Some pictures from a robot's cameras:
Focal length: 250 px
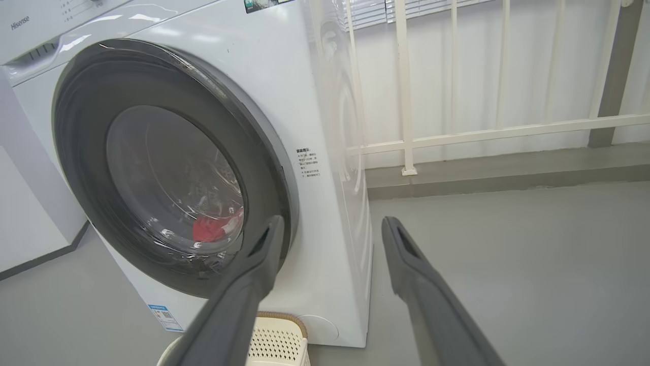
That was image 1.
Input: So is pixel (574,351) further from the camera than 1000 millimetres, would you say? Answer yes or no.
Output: No
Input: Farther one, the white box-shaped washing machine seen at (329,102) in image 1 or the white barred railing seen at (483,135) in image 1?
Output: The white barred railing
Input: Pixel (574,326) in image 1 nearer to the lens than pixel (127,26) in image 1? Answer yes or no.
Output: No
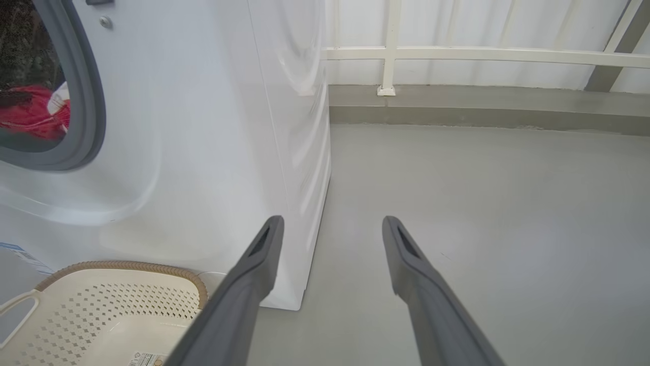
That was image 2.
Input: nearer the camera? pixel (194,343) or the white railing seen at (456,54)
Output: Pixel (194,343)
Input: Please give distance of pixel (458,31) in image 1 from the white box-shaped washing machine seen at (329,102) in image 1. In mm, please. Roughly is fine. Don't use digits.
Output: Nine hundred seventy-five millimetres
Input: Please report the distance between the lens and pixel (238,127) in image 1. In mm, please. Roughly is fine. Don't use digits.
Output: Three hundred twenty-nine millimetres
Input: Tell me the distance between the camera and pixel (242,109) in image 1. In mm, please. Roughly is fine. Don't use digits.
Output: Three hundred thirty millimetres
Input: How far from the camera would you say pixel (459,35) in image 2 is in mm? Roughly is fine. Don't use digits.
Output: Eight hundred ninety-seven millimetres
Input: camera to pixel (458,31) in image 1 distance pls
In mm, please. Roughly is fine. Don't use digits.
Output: One thousand eighteen millimetres
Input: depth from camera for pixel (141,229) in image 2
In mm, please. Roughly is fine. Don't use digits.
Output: Three hundred eleven millimetres
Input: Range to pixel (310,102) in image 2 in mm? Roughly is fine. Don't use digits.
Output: Three hundred ninety millimetres
